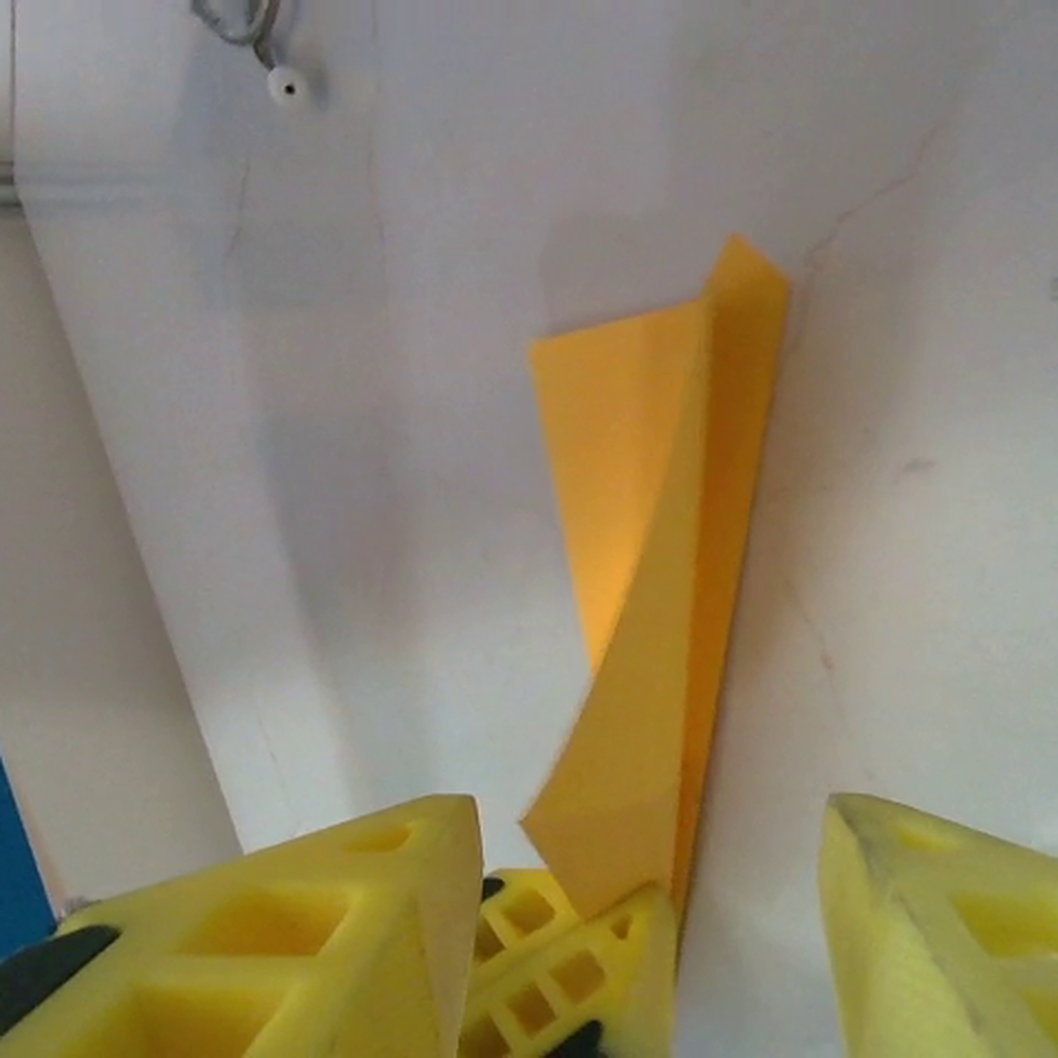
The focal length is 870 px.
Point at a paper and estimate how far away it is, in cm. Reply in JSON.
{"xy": [655, 397], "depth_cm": 18.6}
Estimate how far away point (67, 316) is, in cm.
70.0
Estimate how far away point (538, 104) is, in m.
0.193
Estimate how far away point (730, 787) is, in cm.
20.3
